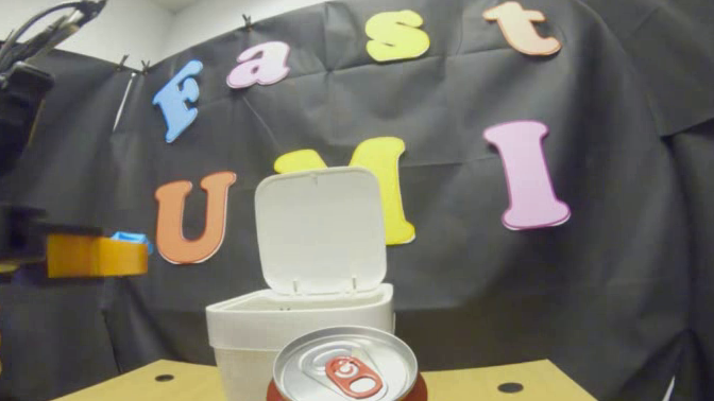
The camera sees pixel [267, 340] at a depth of 28.5 cm.
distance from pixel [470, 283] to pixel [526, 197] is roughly 26.2 cm
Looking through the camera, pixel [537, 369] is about 60.1 cm away.
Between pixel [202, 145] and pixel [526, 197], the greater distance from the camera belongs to pixel [202, 145].
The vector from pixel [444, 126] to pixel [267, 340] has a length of 73.1 cm.
